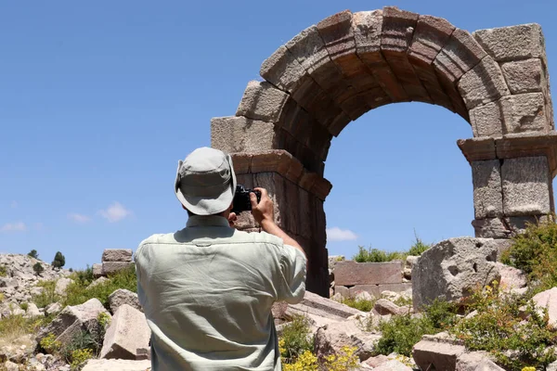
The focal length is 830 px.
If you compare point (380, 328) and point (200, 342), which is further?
point (380, 328)

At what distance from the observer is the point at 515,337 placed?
20.1ft

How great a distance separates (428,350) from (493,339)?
19.9 inches

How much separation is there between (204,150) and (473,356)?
139 inches

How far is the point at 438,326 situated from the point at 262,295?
4.91 metres

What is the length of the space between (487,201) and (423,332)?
3.25m

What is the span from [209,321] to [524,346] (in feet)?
12.0

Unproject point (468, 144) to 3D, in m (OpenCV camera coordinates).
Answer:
(2.35, -0.51, 10.23)

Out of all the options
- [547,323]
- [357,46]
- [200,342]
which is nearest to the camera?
[200,342]

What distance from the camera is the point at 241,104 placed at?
1130cm

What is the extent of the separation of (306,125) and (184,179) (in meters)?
9.08

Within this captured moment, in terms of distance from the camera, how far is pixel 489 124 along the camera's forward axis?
10297 mm

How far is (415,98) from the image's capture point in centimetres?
1285

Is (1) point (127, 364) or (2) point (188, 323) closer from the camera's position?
(2) point (188, 323)

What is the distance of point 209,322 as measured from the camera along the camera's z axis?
3.04 metres

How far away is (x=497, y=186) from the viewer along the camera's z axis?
10.2 m

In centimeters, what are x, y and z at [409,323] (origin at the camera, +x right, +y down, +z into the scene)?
(122, 128, 768)

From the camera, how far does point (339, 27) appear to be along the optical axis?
36.5 feet

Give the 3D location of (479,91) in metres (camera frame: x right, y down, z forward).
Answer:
(2.54, -1.19, 10.43)

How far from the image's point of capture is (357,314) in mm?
9172

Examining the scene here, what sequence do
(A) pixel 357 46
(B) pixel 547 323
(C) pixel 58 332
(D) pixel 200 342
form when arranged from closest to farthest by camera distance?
(D) pixel 200 342, (B) pixel 547 323, (C) pixel 58 332, (A) pixel 357 46

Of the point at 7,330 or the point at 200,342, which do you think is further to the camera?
the point at 7,330

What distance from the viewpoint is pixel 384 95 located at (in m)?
12.9
